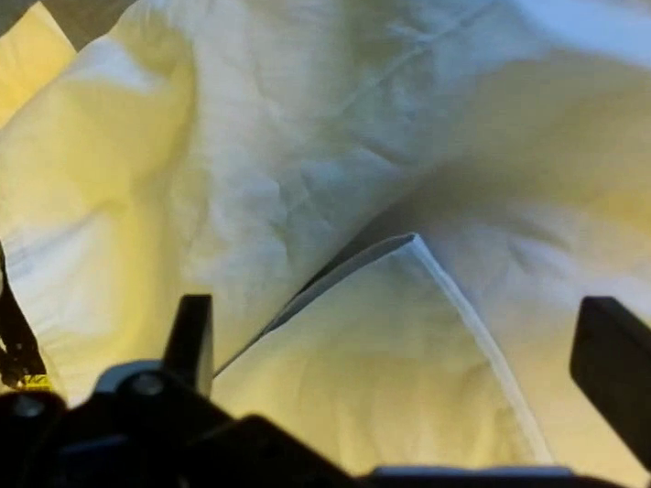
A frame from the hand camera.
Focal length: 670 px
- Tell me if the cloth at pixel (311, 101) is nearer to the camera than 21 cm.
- no
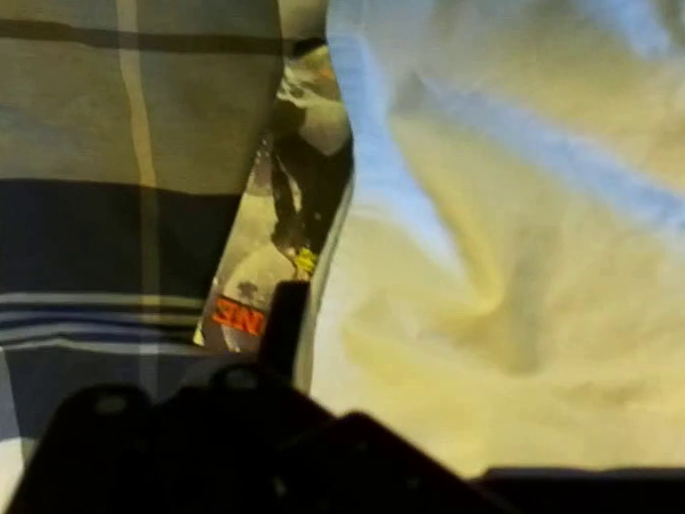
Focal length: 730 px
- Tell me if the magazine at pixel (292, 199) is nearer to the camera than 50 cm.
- yes
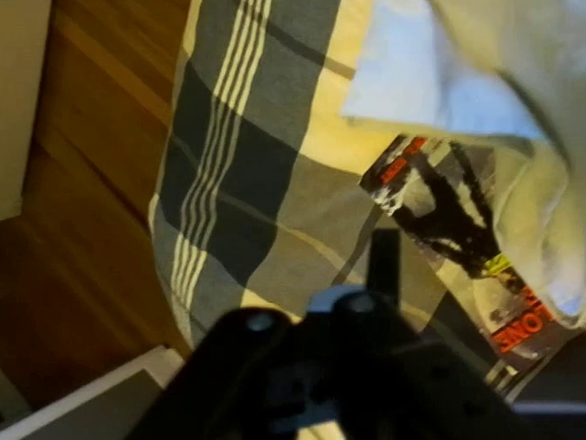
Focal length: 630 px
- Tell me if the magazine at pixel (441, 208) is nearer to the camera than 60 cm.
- yes
